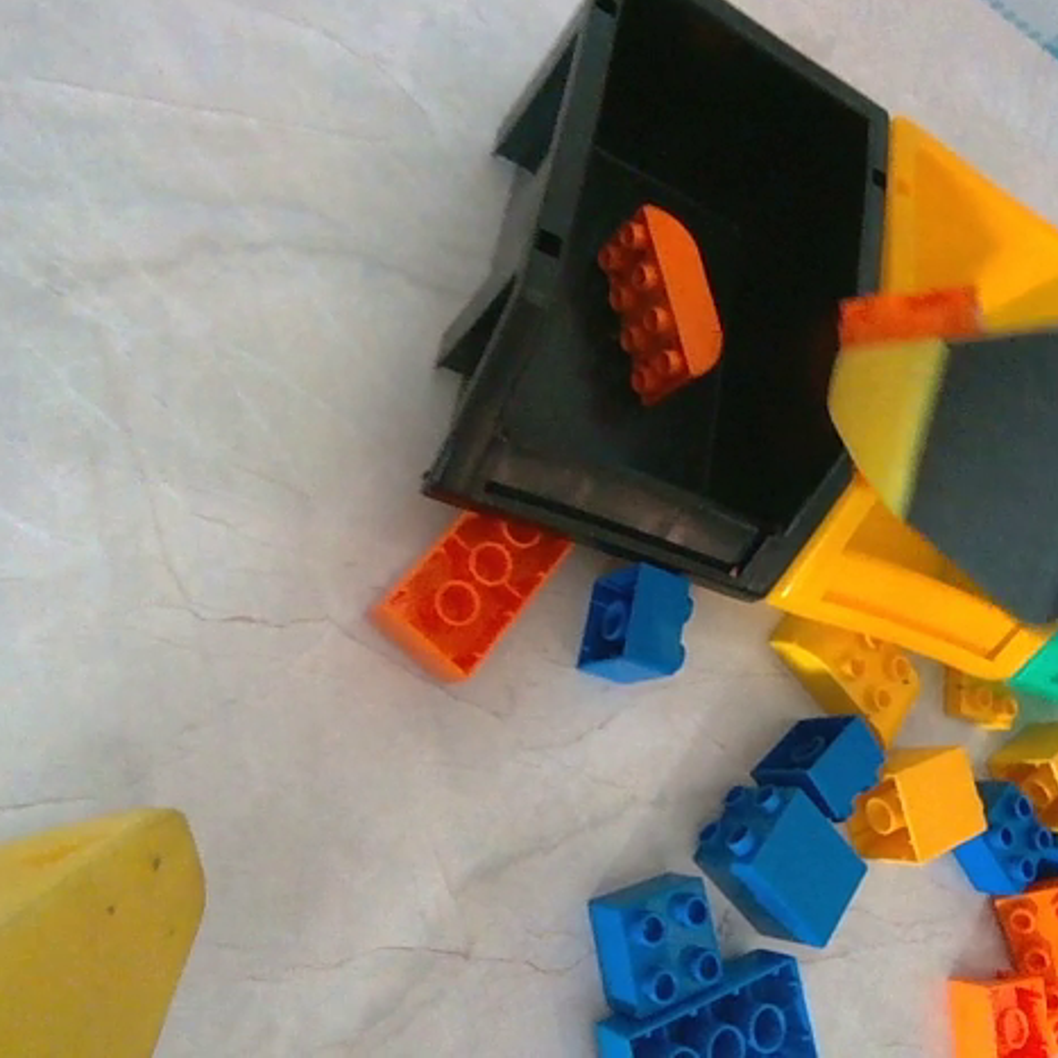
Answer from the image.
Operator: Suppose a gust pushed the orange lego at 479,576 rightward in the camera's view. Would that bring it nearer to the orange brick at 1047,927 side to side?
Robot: yes
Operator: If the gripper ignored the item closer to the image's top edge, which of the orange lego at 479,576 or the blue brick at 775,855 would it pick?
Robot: the blue brick
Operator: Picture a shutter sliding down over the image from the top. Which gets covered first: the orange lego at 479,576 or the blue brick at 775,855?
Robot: the orange lego
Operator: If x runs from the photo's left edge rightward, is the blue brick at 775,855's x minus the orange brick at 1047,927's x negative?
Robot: yes
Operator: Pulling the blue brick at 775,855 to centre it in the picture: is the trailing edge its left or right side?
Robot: right
